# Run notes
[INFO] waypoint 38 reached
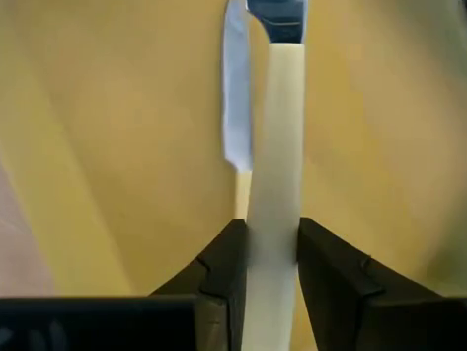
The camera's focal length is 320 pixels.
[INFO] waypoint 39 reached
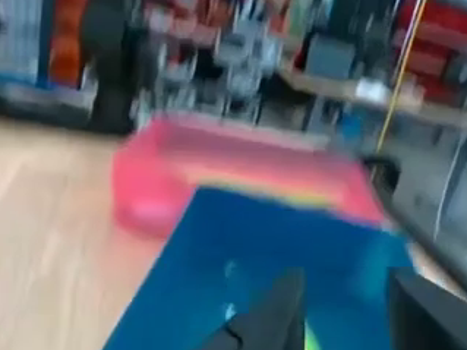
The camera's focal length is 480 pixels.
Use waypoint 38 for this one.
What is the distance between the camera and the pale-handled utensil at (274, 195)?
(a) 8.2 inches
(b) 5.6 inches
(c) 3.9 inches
c
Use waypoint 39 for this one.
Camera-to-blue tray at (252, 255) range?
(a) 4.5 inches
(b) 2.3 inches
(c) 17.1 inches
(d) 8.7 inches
c
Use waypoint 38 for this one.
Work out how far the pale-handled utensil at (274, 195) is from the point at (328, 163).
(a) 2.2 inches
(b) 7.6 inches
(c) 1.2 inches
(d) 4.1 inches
d
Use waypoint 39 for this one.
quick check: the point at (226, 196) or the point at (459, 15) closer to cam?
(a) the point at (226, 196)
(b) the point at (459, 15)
a
